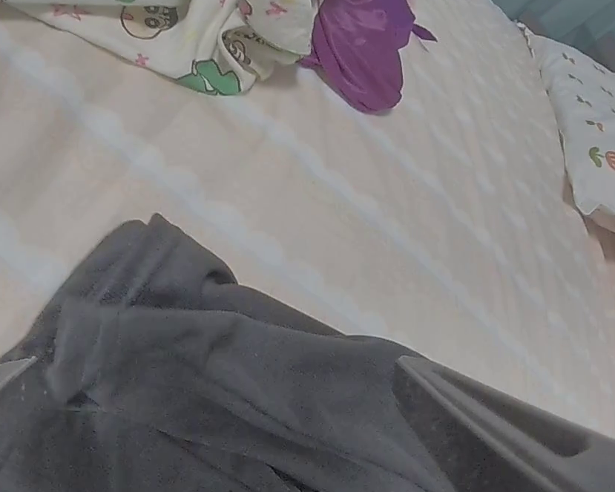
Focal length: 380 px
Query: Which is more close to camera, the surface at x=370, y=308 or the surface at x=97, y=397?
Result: The surface at x=97, y=397, by the look of it.
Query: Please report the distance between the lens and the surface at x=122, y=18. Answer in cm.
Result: About 18.9 cm from the camera.
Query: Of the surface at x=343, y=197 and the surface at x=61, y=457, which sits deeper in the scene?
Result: Farther: the surface at x=343, y=197
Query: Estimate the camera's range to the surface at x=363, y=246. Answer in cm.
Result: The surface at x=363, y=246 sits about 26.5 cm away.
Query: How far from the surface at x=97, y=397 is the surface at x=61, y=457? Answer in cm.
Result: Somewhere around 2.6 cm.
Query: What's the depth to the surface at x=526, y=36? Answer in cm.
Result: It's roughly 95.6 cm from the lens.
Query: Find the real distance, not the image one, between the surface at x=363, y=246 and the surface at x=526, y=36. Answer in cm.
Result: Around 108.0 cm.
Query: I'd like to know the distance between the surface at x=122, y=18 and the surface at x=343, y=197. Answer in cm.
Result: Roughly 18.8 cm.
